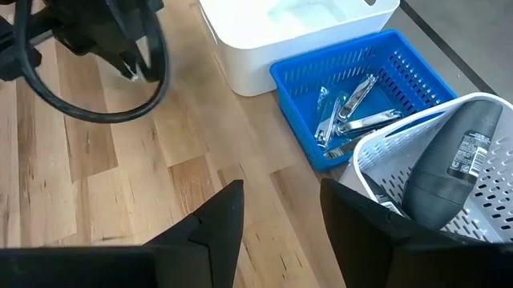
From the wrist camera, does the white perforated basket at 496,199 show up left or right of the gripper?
right
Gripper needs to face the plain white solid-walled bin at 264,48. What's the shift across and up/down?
0.008 meters left; 0.054 meters up
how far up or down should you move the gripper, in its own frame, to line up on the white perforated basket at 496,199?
0.073 meters down
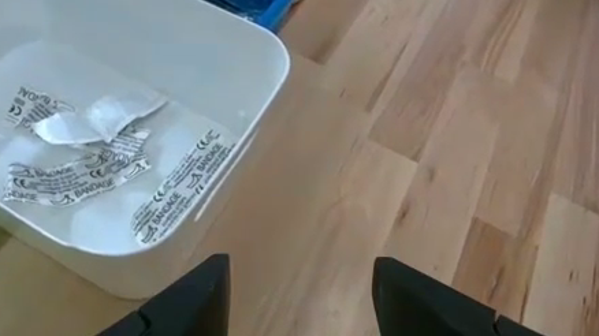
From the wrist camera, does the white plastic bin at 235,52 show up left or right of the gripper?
left
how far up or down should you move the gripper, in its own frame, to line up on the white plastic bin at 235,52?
0.052 meters up
